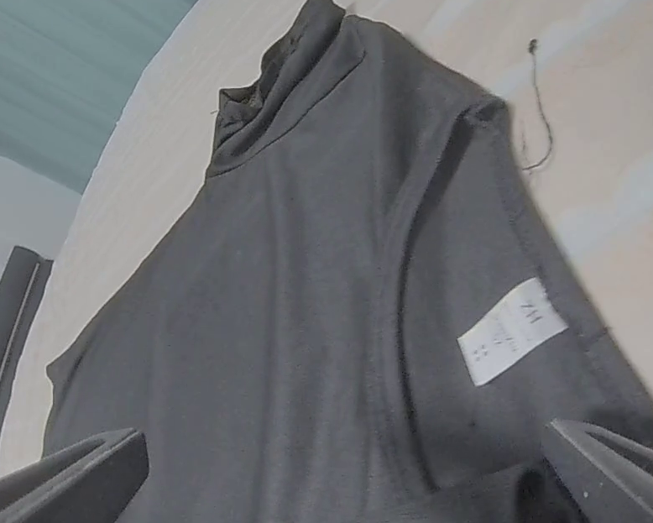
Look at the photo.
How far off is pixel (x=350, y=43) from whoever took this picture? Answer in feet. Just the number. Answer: 0.9
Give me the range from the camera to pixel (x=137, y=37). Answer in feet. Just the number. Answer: 5.3
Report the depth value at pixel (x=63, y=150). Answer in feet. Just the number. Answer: 7.0
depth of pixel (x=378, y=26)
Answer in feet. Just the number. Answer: 0.7
